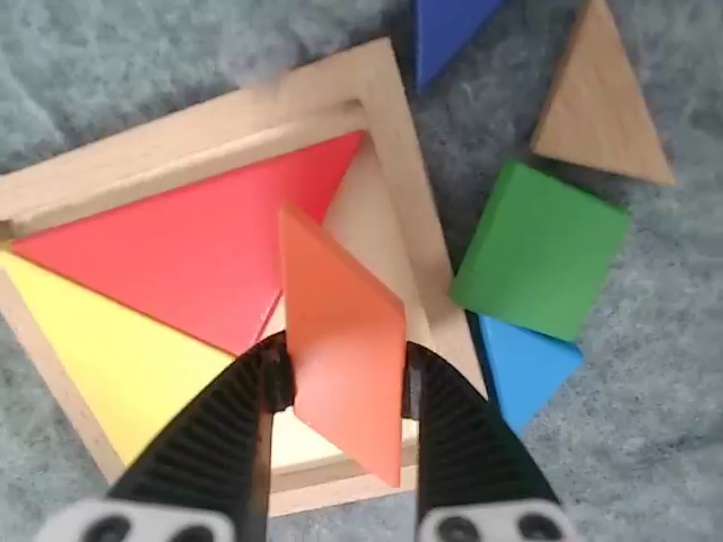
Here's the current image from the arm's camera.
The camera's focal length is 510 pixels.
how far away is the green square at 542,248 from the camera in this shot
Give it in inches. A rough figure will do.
5
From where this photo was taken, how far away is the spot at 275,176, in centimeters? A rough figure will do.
13
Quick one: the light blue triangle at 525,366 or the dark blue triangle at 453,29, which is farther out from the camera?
light blue triangle
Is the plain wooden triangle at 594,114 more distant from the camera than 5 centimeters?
Yes.
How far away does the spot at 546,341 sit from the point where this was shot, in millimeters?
141
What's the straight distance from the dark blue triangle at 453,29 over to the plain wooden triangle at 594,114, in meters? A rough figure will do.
0.04
